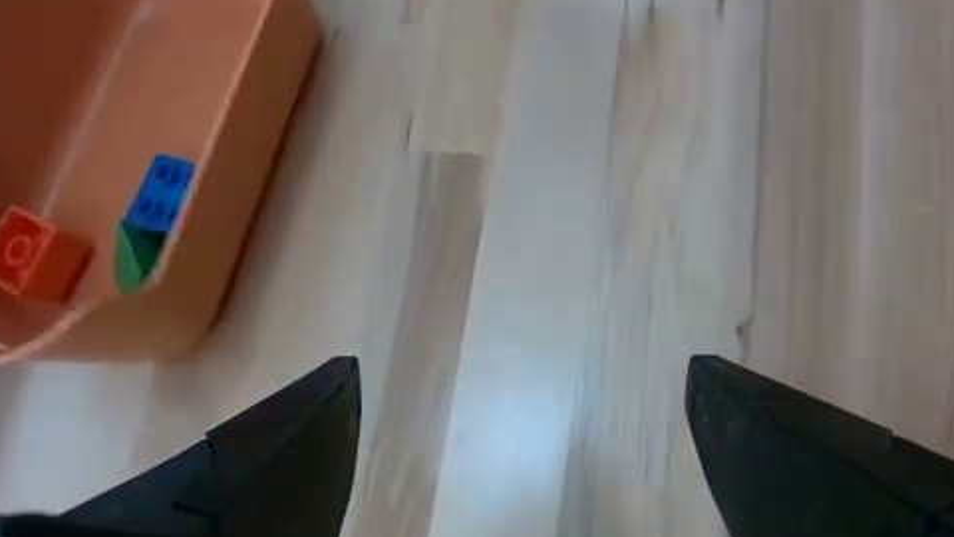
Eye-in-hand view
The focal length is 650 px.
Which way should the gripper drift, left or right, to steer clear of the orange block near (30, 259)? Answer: Right
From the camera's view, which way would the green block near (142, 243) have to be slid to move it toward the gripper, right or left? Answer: Right
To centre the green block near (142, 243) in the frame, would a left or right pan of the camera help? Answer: Left
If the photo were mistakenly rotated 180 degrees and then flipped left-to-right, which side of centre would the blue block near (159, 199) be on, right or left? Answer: Left
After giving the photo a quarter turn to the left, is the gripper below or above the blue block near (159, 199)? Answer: Above
